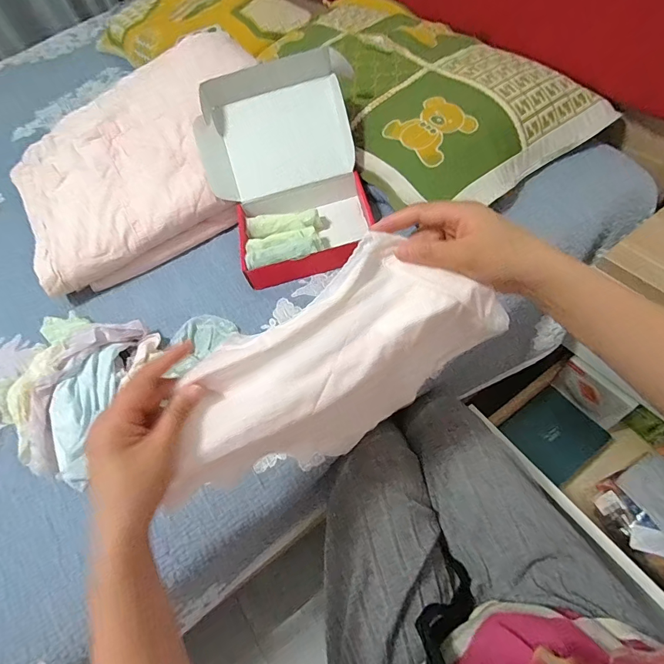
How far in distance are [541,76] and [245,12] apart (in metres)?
0.635

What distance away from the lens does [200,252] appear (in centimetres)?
68.0

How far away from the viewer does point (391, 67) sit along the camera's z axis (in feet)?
2.173

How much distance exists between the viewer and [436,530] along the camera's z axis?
0.500 meters

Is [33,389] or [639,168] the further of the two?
[639,168]

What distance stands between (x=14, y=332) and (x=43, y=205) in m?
0.202

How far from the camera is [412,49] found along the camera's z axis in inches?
26.92

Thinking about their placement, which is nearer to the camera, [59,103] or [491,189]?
[491,189]

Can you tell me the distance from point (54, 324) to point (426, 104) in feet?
2.142

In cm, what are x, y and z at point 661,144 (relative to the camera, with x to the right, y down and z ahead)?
(53.4, -30.4, 64.9)

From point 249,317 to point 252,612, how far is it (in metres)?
0.621

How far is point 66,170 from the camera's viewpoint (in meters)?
0.635

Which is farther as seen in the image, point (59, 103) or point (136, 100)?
point (59, 103)

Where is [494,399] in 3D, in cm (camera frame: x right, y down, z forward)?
(32.9, 13.6, 81.1)

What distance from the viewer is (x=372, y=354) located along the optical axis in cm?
32.6

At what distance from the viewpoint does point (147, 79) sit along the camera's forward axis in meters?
0.723

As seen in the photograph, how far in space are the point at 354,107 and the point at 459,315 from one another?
0.475 m

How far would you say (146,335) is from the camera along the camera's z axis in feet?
1.846

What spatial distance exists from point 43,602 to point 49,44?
53.71 inches

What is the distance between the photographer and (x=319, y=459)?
49.2cm

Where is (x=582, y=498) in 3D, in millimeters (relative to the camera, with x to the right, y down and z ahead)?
(458, 303, 731)

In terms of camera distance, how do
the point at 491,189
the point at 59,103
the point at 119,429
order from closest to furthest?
the point at 119,429 < the point at 491,189 < the point at 59,103

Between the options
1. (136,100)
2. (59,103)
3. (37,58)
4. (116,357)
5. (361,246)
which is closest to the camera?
(361,246)
